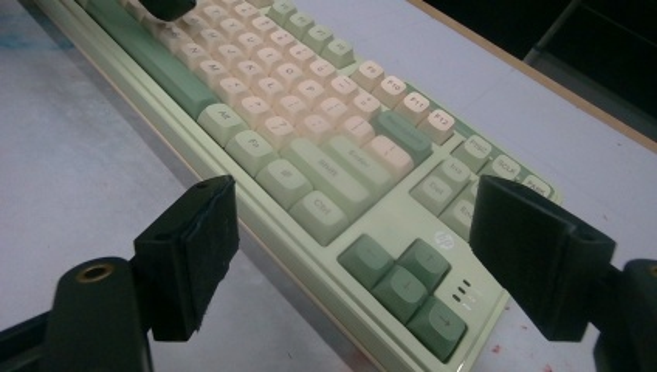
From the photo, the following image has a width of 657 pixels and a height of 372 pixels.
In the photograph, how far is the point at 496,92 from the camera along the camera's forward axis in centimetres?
33.7

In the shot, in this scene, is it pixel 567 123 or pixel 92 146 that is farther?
pixel 567 123

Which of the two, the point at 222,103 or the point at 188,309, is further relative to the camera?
the point at 222,103

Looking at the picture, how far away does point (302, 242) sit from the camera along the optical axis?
144 mm

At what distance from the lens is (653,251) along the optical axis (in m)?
0.243

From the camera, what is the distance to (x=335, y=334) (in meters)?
0.145

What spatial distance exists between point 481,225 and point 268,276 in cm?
9.6

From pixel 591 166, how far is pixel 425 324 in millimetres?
268

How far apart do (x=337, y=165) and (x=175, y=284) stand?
0.111 meters

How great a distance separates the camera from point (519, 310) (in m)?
0.178

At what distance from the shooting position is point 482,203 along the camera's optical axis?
9.5cm

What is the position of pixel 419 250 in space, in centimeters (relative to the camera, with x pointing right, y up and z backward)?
(4.1, -2.8, -14.9)

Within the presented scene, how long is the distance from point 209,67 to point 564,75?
1.635 metres

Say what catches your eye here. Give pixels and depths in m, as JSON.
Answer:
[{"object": "arrow keys", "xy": [403, 279], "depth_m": 0.136}]

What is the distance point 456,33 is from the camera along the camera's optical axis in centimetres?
41.1

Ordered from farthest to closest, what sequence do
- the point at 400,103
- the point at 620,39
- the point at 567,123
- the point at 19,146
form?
the point at 620,39 → the point at 567,123 → the point at 400,103 → the point at 19,146

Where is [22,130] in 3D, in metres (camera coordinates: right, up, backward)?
(-0.152, 0.028, -0.166)

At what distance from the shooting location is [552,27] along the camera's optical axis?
1340mm
